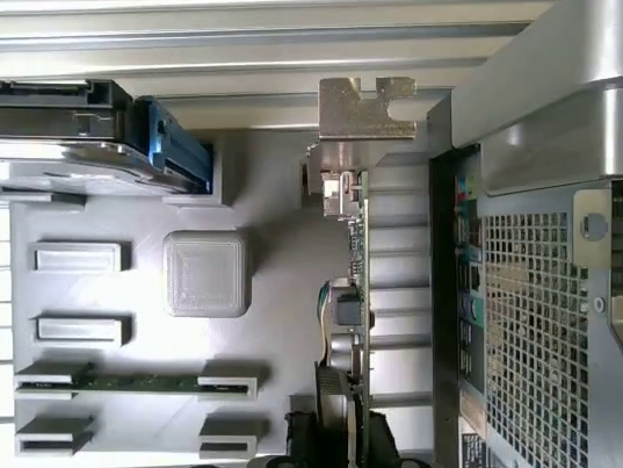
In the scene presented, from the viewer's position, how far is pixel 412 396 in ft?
0.972

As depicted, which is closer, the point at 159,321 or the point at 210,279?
the point at 210,279

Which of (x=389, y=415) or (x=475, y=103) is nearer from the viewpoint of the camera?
(x=475, y=103)

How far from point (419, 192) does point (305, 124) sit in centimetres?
8.3

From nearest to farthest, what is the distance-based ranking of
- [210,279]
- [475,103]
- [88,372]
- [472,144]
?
[210,279], [475,103], [472,144], [88,372]

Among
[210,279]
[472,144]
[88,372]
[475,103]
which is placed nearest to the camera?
[210,279]

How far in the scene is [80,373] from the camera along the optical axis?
273 millimetres

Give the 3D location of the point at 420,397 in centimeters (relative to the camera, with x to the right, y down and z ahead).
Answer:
(7.2, 10.8, 29.6)

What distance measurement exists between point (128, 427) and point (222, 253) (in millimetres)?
199

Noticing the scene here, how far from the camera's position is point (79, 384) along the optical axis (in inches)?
10.44

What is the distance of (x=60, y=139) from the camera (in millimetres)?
137

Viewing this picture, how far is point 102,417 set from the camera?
0.921ft

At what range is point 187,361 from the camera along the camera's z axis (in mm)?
284

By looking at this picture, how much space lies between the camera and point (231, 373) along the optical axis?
0.272m

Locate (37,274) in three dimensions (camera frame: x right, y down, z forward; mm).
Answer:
(-171, 25, 279)

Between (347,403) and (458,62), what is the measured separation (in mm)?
239

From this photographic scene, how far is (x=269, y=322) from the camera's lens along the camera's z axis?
0.943ft

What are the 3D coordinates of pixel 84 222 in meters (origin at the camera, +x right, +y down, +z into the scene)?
(-0.142, -0.007, 0.281)

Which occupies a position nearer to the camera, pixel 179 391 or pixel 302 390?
pixel 179 391

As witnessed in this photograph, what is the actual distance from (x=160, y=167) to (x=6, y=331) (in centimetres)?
20.6

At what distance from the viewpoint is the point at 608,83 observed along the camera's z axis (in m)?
0.133

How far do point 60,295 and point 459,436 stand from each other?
0.871ft

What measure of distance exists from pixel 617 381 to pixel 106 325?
25.8cm
